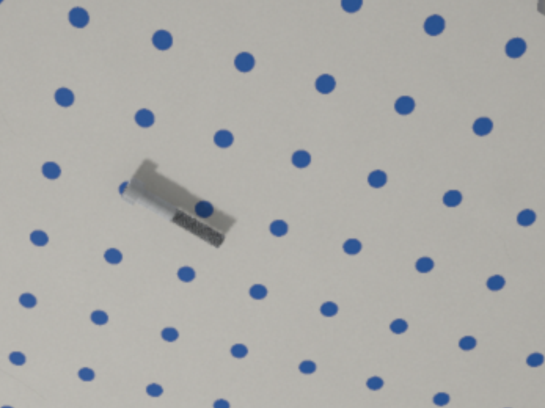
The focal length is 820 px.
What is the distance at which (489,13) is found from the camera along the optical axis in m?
0.366

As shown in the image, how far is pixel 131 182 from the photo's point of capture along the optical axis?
0.388 meters

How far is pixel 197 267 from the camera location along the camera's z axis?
0.418 metres

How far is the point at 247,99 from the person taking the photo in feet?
1.250

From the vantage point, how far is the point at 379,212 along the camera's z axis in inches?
15.98

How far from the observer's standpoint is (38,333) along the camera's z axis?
43.4 cm
